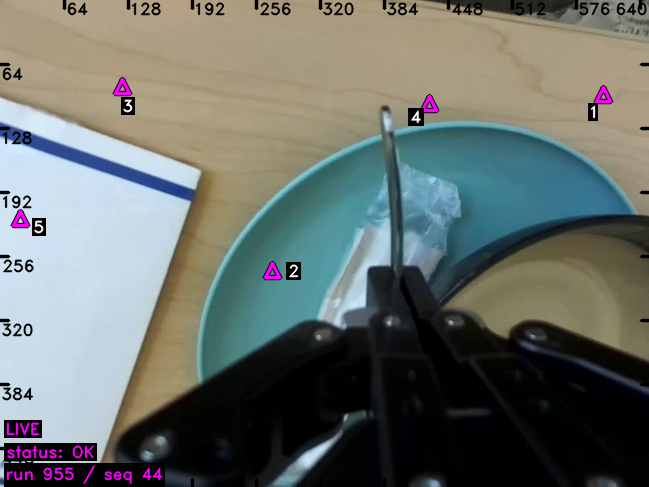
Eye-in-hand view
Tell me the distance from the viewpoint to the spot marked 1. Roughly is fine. It's 0.26 m away.
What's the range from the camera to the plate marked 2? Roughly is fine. It's about 0.26 m away.
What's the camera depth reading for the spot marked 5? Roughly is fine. 0.23 m from the camera.
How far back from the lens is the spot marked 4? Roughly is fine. 0.25 m from the camera.
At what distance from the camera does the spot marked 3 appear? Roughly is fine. It's 0.22 m away.
